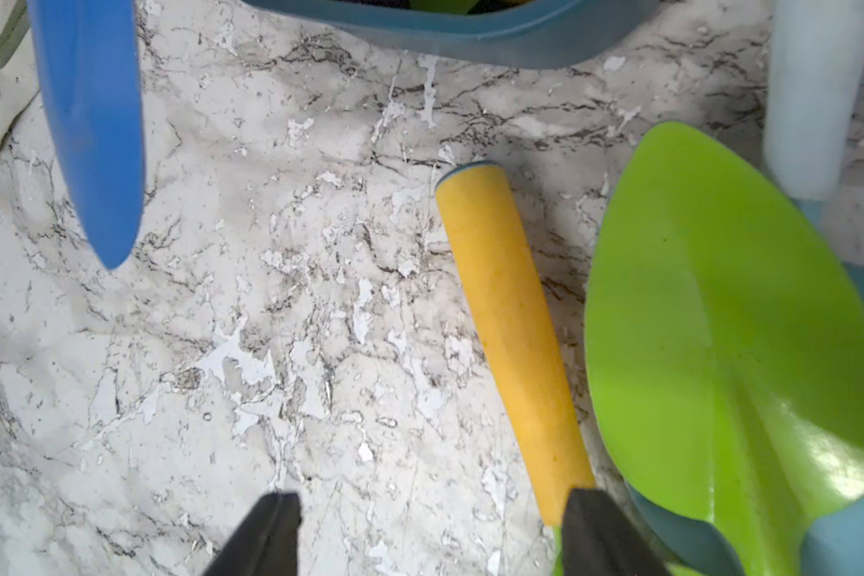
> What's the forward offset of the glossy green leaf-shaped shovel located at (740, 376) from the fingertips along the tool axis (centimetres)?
Around 6 cm
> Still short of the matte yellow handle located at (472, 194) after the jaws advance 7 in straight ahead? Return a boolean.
False
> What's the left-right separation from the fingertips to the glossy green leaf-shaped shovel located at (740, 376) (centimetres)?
Right 9 cm
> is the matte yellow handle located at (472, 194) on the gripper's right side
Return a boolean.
True
